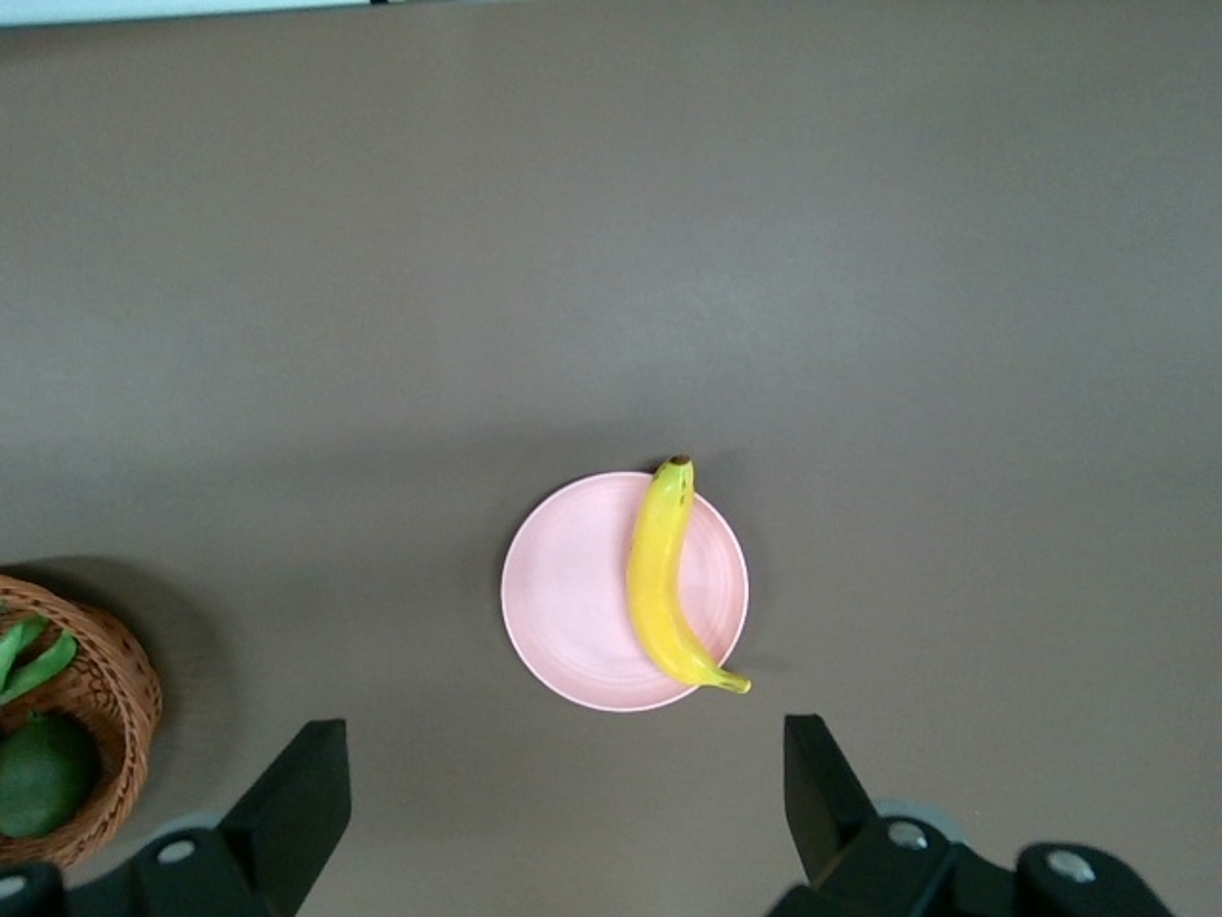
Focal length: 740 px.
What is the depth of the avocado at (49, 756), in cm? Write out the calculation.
Actual size ~ 8.5 cm
Opposite edges: (49, 715), (49, 831)
Size in pixels = 831 - 715 = 116 px
Depth = focal length * actual size / size in pixels = 740 * 8.5 / 116 = 54.2 cm
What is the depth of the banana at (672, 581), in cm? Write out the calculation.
Actual size ~ 16.9 cm
Opposite edges: (647, 485), (699, 685)
Size in pixels = sqrt((699 - 647)**2 + (685 - 485)**2) = 207 px
Depth = focal length * actual size / size in pixels = 740 * 16.9 / 207 = 60.4 cm
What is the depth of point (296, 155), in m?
0.568
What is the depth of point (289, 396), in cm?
59.0
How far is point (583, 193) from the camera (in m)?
0.575
